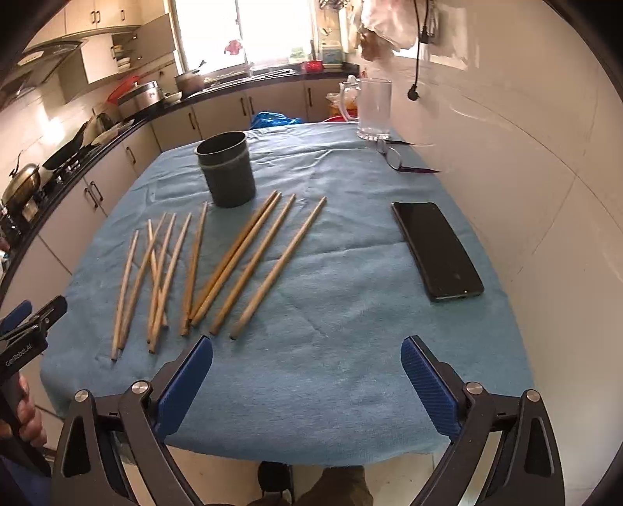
### What's the camera-distance offset of pixel [305, 251] beyond pixel [352, 404]? Roughly is fine.
Looks like 11 cm.

### Measure how far pixel [370, 126] and pixel [305, 79] are from each other. Roughly is fine.
My estimate is 105 cm.

### Give me the depth of pixel [278, 202]. Roughly is fine.
It's 35 cm away.

### Is the distance from the camera to pixel [370, 126] smaller than the distance from the camera to pixel [305, 79]?
yes

### Estimate how far from the lens pixel [236, 87] is. Roughly is fine.
Around 112 cm.

